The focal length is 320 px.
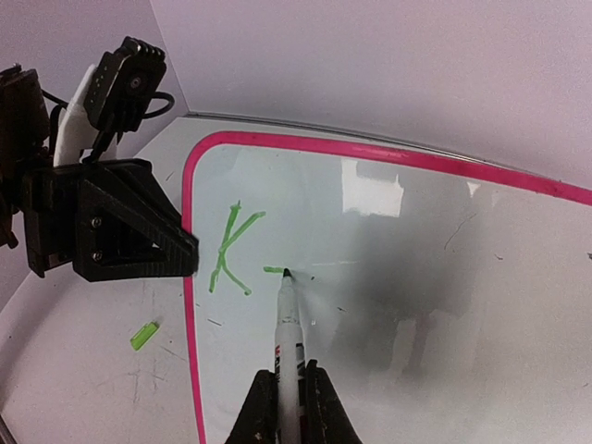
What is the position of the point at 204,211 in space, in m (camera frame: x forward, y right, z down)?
(0.151, -0.041, -0.005)

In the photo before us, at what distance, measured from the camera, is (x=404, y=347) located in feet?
0.424

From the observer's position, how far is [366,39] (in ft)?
1.477

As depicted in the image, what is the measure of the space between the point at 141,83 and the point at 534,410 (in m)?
0.281

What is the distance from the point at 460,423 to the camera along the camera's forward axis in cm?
12.8

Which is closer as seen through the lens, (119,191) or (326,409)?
(326,409)

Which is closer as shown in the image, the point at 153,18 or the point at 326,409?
the point at 326,409

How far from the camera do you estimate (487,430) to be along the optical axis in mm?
122

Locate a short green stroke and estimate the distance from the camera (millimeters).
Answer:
(273, 270), 144 millimeters

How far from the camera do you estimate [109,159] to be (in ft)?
0.639

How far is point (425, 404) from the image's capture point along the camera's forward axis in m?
0.132

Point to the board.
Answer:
(445, 305)

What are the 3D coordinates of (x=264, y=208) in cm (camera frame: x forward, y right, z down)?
(13.9, -1.1, -0.6)

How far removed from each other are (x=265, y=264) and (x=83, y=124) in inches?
5.51

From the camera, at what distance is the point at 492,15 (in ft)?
1.037

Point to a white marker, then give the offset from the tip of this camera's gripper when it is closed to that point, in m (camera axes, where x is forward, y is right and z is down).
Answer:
(288, 342), offset (0.009, -0.003, -0.010)

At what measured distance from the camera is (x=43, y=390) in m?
0.307

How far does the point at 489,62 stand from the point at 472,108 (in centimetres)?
8.9

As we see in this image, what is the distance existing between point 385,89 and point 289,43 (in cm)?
19.3

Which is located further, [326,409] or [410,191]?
[410,191]
